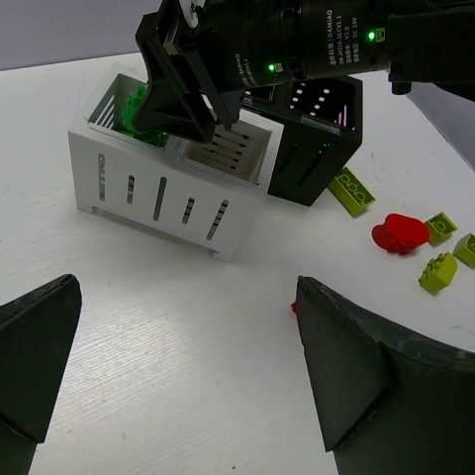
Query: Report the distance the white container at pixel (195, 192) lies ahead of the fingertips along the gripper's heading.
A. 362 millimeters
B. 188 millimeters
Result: B
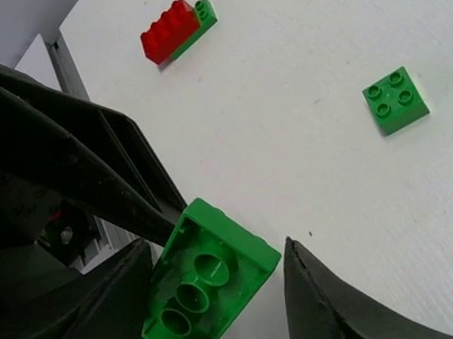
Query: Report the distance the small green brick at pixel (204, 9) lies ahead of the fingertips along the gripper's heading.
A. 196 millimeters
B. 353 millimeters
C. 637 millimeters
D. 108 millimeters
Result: B
